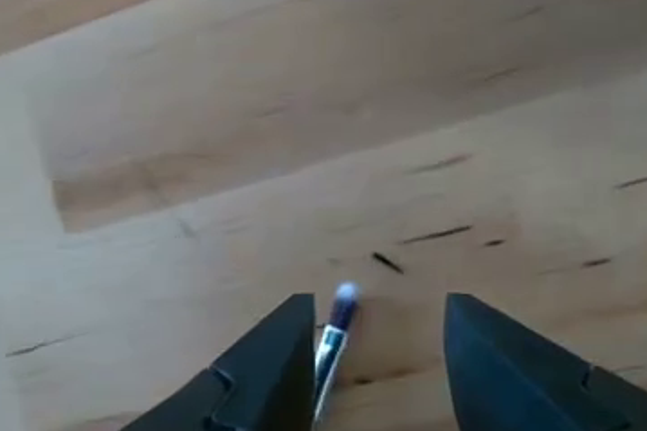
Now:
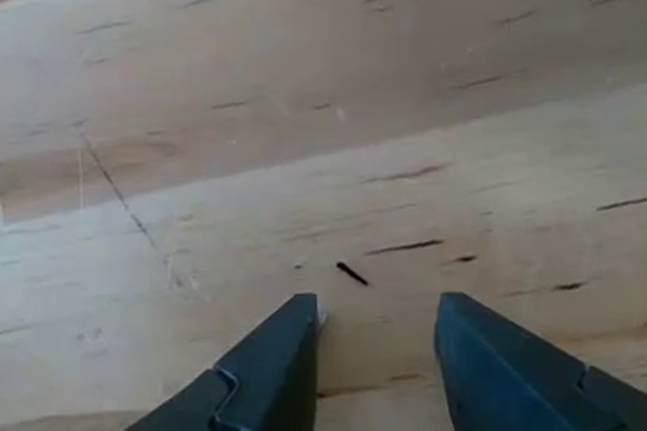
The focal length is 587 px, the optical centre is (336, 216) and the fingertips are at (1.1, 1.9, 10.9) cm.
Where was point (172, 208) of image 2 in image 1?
[215, 213]
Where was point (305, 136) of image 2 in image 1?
[333, 137]
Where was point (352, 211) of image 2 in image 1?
[382, 205]
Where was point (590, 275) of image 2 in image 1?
[616, 250]
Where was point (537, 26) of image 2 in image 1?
[549, 20]
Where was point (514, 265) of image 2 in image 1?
[541, 246]
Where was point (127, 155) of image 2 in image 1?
[171, 167]
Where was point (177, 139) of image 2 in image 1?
[215, 149]
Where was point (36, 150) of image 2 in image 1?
[91, 167]
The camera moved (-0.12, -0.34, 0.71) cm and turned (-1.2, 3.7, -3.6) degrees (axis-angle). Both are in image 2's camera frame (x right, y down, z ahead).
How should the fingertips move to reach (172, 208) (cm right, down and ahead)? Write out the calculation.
Same point in image 1: (215, 213)
Lens distortion: small
Corrected for the turn = (215, 213) rotated by (1.2, -3.7, 3.6) degrees = (176, 192)
Parallax in y = 192 - 208 = -16 px
Pixels from centre = 192 - 216 = -24 px
Depth = (focal length * move down - pixels from centre * move ahead) / parallax = (587 * (-0.34) - (-24) * 0.71) / (-16) = (-199.58 - (-17.04)) / (-16) = -182.54 / (-16) = 11.4 cm
Right of the camera = (x - centre x) * depth / focal length = (172 - 336) * 11.4 / 587 = -3.2 cm
Down from the camera = (y - centre y) * depth / focal length = (208 - 216) * 11.4 / 587 = -0.2 cm
From the fingertips = (right, down, depth) - fingertips = (-3.2, -0.2, 11.4) - (1.1, 1.9, 10.9) = (-4.3, -2.1, 0.5) cm
Between the fingers? maybe
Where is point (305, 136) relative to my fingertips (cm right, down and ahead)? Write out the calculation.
Same point in image 1: (333, 137)
Lens distortion: small
Corrected for the turn = (333, 137) rotated by (1.2, -3.7, 3.6) degrees = (300, 123)
Parallax in y = 123 - 136 = -13 px
Pixels from centre = 123 - 216 = -93 px
Depth = (focal length * move down - pixels from centre * move ahead) / parallax = (587 * (-0.34) - (-93) * 0.71) / (-13) = (-199.58 - (-66.03)) / (-13) = -133.55 / (-13) = 10.3 cm
Right of the camera = (x - centre x) * depth / focal length = (305 - 336) * 10.3 / 587 = -0.5 cm
Down from the camera = (y - centre y) * depth / focal length = (136 - 216) * 10.3 / 587 = -1.4 cm
From the fingertips = (right, down, depth) - fingertips = (-0.5, -1.4, 10.3) - (1.1, 1.9, 10.9) = (-1.6, -3.3, -0.6) cm
Between the fingers? no
